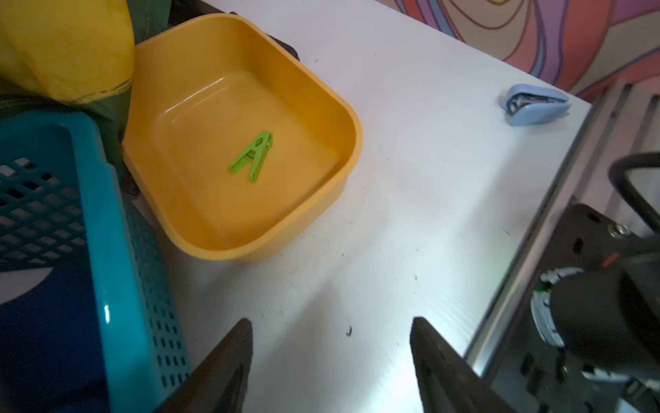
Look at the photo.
Hauling the green clothespin over to the blue stapler, which side of the green clothespin is the trailing side, right or left?
=> left
After a quarter turn clockwise, is the green clothespin below or above the blue stapler?
=> above
